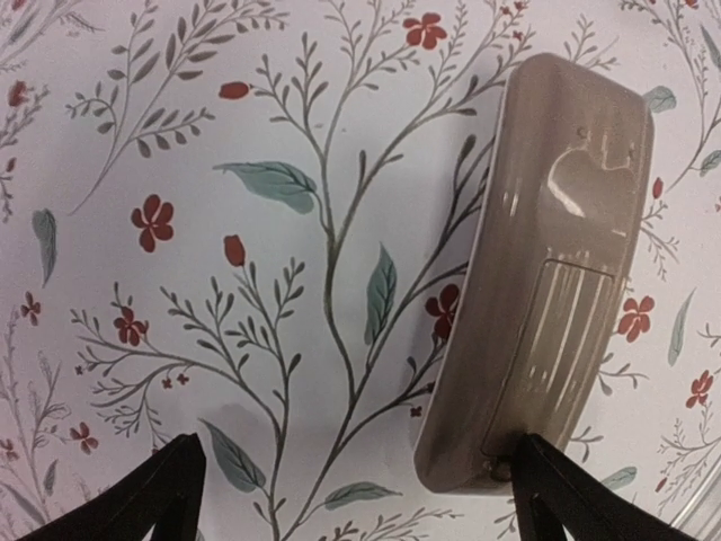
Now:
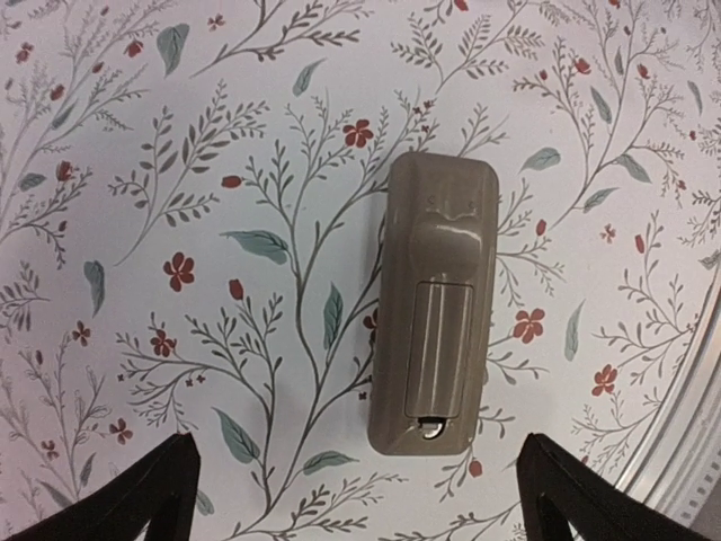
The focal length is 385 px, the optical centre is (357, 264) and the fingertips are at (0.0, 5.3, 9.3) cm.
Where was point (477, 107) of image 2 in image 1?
[581, 19]
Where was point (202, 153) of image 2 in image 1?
[193, 53]
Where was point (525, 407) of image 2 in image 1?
[616, 423]
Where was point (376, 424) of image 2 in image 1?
[434, 454]
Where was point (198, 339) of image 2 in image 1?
[179, 323]
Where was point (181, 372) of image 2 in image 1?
[156, 368]
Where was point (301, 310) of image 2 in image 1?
[332, 285]
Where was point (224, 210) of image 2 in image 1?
[221, 131]
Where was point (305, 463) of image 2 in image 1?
[329, 496]
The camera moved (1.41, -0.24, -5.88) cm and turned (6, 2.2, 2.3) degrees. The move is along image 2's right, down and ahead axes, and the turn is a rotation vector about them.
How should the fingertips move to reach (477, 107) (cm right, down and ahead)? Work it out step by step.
Match in image 1: (581, 19)
Lens distortion: too large to triangulate
Depth: about 17.5 cm
Right of the camera: about 6.0 cm
Down from the camera: about -7.8 cm
From the fingertips = (right, down, depth) - fingertips = (6.0, -7.8, 17.5) - (0.0, 5.3, 9.3) = (6.0, -13.1, 8.2) cm
Would the fingertips close on that exact spot? no
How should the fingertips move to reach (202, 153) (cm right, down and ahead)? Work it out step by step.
Match in image 1: (193, 53)
Lens distortion: too large to triangulate
Depth: about 16.7 cm
Right of the camera: about -7.3 cm
Down from the camera: about -5.2 cm
From the fingertips = (right, down, depth) - fingertips = (-7.3, -5.2, 16.7) - (0.0, 5.3, 9.3) = (-7.3, -10.5, 7.4) cm
Would the fingertips close on that exact spot? no
